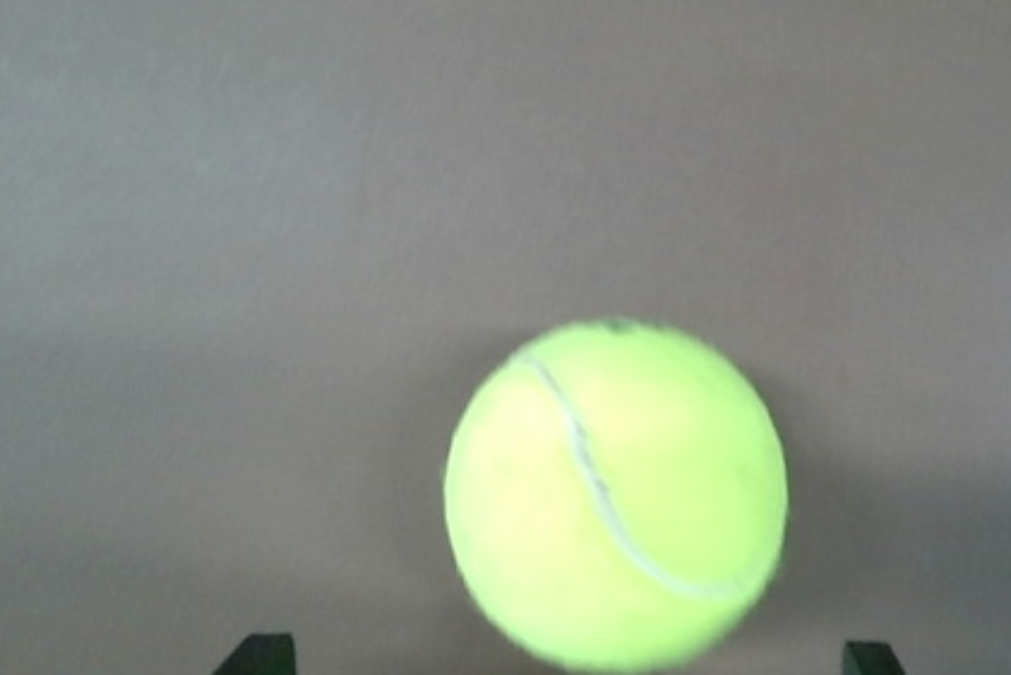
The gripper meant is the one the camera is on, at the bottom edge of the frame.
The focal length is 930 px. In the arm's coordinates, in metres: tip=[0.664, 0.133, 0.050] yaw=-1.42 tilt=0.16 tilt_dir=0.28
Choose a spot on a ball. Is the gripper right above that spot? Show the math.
Ball: at (615, 498)
Going straight down, the gripper lands at: (580, 646)
Error right in the picture ≈ 0.007 m
Error up in the picture ≈ 0.028 m
Picture right, in the arm's axes = (cos(yaw), sin(yaw)) = (cos(-1.42), sin(-1.42)) = (0.150, -0.989)
Picture up, in the arm's axes = (-sin(yaw), cos(yaw)) = (0.989, 0.150)
Move = error right * picture right + error up * picture up = 0.007 * (0.150, -0.989) + 0.028 * (0.989, 0.150) = (0.029, -0.003) m
New position = tip + move = (0.664, 0.133) + (0.029, -0.003) = (0.693, 0.130) m
Length of the move = sqrt(0.029^2 + (-0.003)^2) = 0.029 m
Lined up (within 0.02 m)? 0.029 >= 0.02, so no
